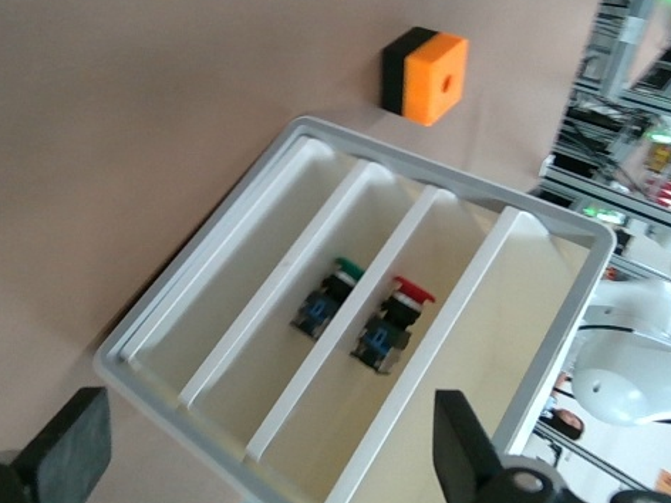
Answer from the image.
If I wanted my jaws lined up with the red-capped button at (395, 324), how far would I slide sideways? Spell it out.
Eight centimetres to the right

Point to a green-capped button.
(323, 294)

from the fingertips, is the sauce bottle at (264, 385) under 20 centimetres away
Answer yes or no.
Not in the image

